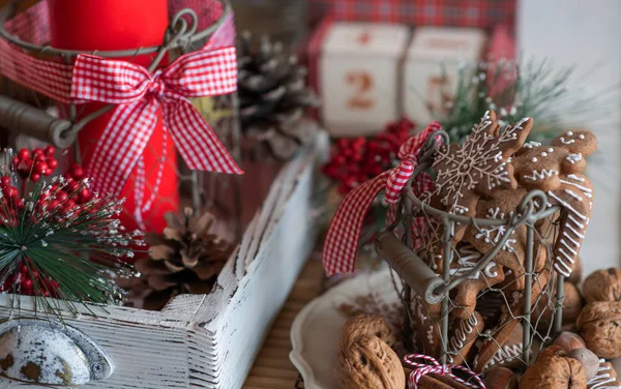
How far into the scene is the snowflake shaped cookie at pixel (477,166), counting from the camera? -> 25.4 inches
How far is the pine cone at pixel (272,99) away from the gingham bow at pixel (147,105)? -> 5.9 inches
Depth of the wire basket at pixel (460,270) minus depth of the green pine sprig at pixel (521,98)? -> -7.0 inches
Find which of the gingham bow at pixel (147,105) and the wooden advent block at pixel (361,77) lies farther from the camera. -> the wooden advent block
